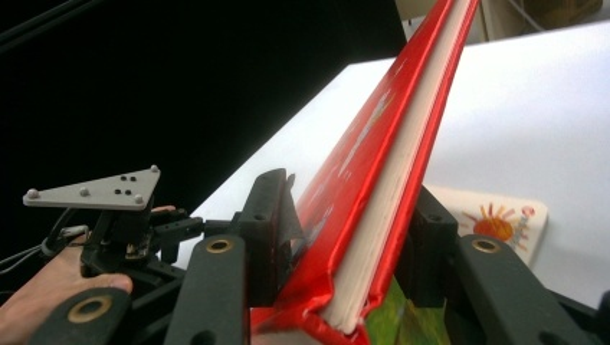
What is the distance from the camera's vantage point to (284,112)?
1.393m

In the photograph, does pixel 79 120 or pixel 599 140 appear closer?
pixel 599 140

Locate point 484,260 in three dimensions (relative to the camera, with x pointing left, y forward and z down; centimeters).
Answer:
(-3.6, 6.3, 1.8)

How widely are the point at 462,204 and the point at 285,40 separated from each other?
4.214ft

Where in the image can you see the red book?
[374,194]

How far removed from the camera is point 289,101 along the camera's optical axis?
1.403 meters

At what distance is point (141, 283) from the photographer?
23.2cm

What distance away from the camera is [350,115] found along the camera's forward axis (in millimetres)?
439

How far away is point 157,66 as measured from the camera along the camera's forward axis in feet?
3.475

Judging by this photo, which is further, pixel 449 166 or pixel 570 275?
pixel 449 166

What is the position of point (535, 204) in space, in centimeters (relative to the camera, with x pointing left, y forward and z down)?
(-15.0, 20.1, 2.1)

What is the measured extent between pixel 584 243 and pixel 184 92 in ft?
3.811

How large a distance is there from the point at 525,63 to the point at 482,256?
1.195 feet

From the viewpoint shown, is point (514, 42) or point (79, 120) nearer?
point (514, 42)

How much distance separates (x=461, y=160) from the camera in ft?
0.903

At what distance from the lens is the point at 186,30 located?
1105 millimetres

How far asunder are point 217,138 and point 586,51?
109.6cm

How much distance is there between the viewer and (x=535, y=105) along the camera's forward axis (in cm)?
28.0
